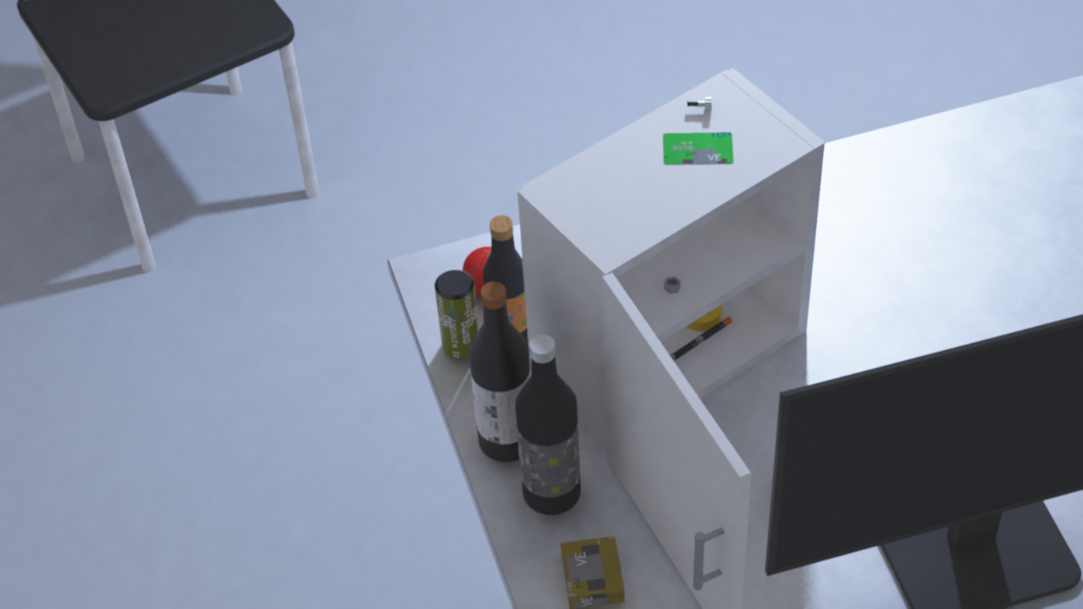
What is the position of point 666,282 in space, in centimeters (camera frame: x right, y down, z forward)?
(15.9, -2.8, 249.5)

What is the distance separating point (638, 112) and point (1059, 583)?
2.066m

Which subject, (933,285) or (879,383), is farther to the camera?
(933,285)

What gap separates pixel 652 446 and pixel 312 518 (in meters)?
1.400

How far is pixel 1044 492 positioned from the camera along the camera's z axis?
2.377 m

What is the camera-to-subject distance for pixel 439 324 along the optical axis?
2.650m

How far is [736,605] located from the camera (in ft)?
7.535

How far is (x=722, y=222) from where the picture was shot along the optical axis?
2.572 m

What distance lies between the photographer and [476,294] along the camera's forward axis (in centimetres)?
274.1

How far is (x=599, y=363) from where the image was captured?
243.9cm

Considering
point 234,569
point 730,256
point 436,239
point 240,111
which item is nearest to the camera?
point 730,256

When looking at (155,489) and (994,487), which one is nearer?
(994,487)

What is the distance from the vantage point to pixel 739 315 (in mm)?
2694

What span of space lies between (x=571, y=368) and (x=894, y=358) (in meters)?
0.459

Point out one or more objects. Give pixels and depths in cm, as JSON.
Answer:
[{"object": "monitor", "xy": [939, 469], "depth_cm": 226.8}, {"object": "card", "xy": [698, 148], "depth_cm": 241.8}]

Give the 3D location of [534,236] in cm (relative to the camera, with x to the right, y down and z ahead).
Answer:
(-0.9, -8.3, 241.2)

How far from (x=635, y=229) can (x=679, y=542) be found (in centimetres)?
39.0

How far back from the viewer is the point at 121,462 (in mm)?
3718
